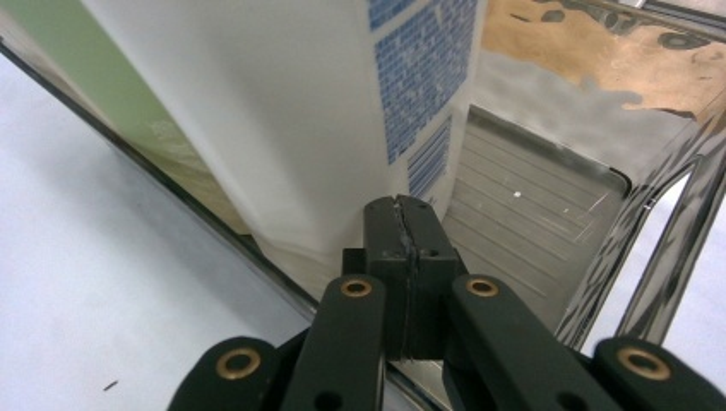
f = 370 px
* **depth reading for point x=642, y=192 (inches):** 6.3
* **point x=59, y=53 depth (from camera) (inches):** 3.7
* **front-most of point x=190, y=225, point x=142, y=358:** point x=142, y=358
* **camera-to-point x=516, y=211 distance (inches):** 7.1
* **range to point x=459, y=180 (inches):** 7.5
